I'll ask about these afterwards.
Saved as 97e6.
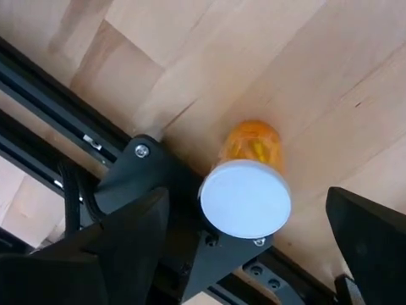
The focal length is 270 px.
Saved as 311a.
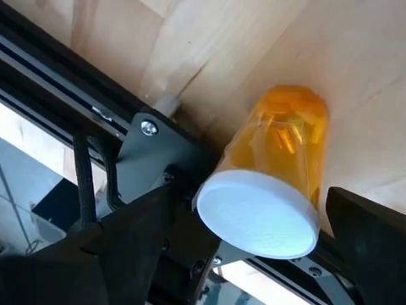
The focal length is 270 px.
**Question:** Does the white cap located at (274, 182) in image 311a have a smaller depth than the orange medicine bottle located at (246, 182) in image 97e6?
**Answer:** Yes.

